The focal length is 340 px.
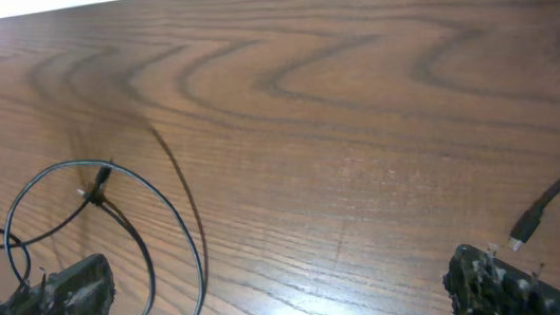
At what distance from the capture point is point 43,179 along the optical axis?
46.4cm

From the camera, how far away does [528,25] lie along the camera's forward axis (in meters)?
0.25

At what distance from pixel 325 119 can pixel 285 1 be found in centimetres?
12.4

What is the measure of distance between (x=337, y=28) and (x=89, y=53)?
334mm

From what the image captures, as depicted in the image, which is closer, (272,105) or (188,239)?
(272,105)

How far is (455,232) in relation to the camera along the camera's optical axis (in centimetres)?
25.4

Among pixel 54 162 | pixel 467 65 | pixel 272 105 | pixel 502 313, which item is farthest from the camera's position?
pixel 54 162

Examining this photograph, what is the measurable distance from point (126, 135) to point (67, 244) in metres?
0.17

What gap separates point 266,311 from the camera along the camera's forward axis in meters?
0.31

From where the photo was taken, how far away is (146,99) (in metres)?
0.39

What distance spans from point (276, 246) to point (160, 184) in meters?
0.15

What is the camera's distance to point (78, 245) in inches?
16.65

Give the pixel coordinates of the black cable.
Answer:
(97, 189)

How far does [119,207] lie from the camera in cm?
39.9

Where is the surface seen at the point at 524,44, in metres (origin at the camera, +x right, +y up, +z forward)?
(0.171, 0.079, 0.246)

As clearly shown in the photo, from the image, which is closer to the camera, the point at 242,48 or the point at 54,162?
the point at 242,48

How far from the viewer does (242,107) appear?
33.8 cm

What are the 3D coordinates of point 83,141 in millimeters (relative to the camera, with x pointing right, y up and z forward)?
(-256, 21, 435)
